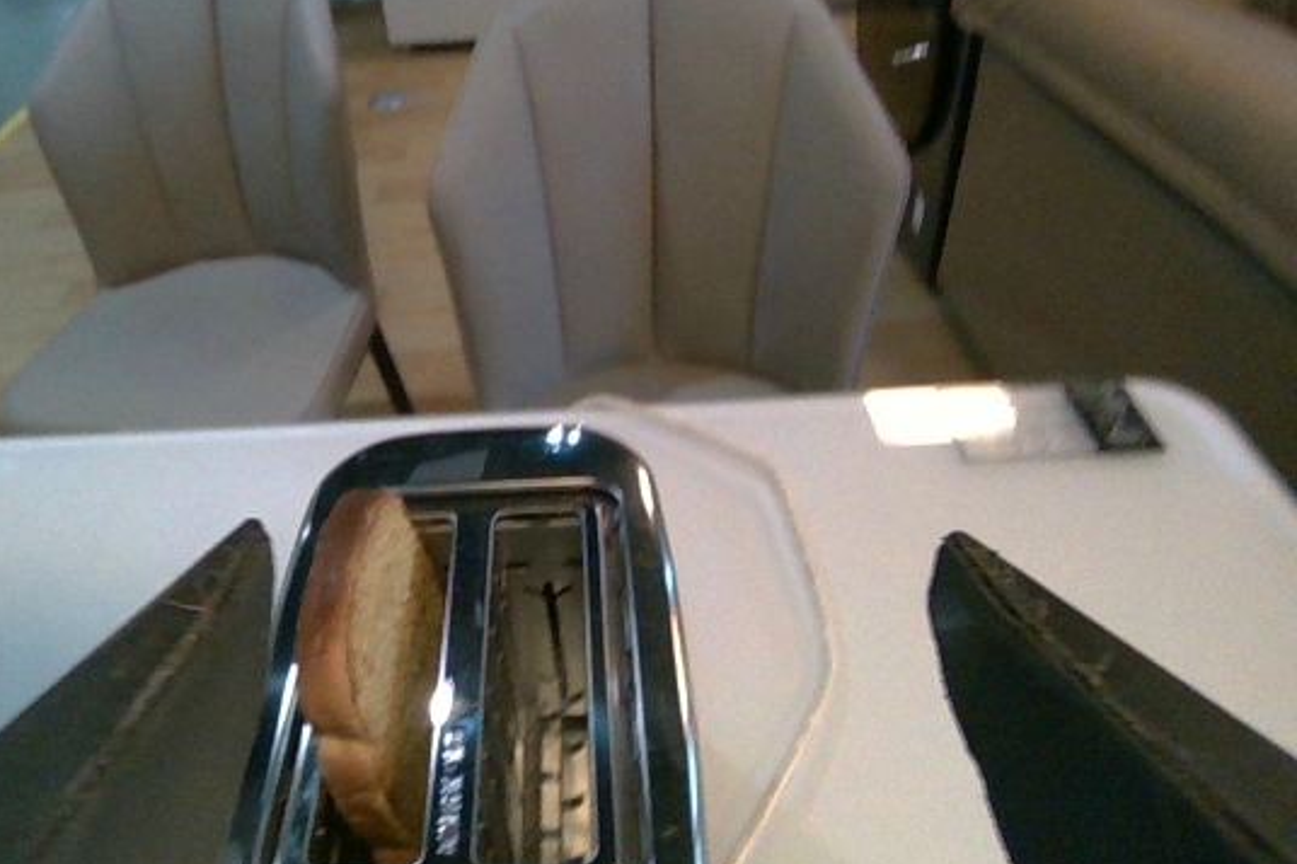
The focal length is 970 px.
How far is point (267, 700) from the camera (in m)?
0.338
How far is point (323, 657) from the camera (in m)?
0.307
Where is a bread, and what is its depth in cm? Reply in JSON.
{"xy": [369, 623], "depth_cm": 32.9}
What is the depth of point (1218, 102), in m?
1.130
